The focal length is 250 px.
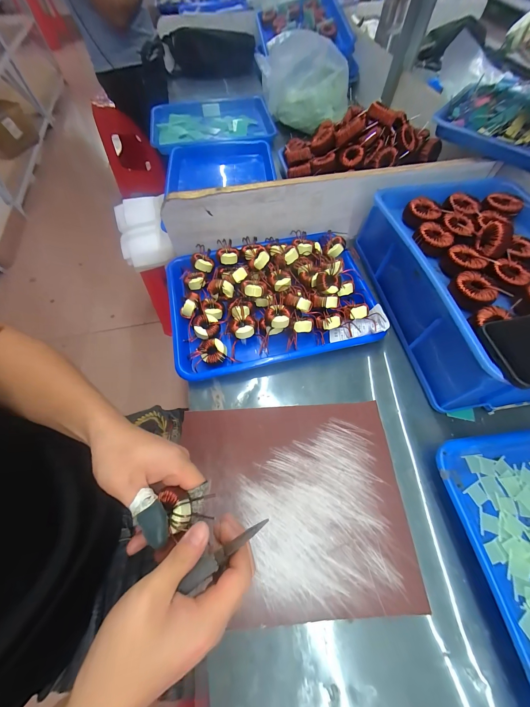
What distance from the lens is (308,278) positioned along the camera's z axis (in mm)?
420

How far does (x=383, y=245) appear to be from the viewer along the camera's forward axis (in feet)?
1.42

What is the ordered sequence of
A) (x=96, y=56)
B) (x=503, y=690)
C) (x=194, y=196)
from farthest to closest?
(x=96, y=56), (x=194, y=196), (x=503, y=690)

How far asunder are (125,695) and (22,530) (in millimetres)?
199

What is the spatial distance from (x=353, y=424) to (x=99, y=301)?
1.45m

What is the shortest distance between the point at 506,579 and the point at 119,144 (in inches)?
101.78

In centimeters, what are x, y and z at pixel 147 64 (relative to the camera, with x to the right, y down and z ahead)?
(-46.2, -113.6, 100.4)

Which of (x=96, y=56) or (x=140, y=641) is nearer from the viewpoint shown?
(x=140, y=641)

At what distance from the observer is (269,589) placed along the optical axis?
280mm

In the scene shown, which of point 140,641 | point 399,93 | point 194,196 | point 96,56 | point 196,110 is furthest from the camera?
point 96,56

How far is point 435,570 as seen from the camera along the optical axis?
0.28 metres

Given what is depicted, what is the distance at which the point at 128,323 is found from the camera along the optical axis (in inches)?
50.71

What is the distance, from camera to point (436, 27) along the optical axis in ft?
2.70

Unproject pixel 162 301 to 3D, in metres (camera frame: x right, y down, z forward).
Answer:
(-0.503, -0.253, 1.251)

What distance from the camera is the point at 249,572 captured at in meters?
0.21

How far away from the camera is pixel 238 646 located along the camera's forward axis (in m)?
0.26

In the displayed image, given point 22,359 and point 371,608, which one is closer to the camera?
point 371,608

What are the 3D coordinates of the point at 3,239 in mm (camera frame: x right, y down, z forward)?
(-1475, -642, 1436)

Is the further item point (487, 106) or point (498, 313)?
point (487, 106)

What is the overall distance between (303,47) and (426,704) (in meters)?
1.02

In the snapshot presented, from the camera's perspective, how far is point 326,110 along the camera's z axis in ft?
2.00

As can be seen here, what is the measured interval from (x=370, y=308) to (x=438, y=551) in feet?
1.06

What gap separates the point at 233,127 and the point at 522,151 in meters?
0.66
